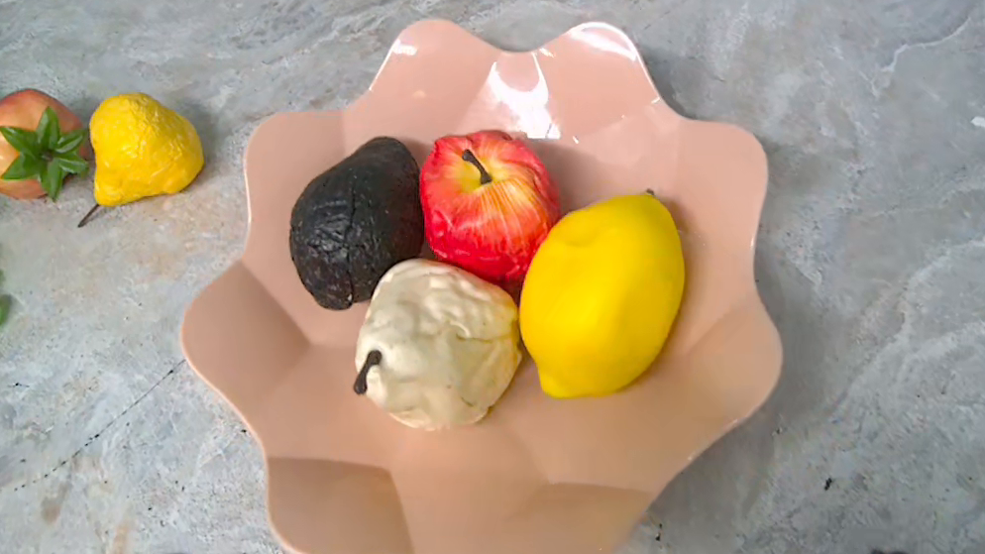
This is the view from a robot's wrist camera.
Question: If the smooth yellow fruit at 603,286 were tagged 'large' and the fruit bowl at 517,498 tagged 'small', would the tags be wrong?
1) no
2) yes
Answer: 2

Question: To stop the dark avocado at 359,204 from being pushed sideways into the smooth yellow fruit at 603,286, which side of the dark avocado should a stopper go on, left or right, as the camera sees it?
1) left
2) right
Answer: 2

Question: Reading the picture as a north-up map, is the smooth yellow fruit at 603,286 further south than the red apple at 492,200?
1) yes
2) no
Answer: 1

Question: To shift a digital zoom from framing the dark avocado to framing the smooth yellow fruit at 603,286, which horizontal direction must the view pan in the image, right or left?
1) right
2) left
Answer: 1

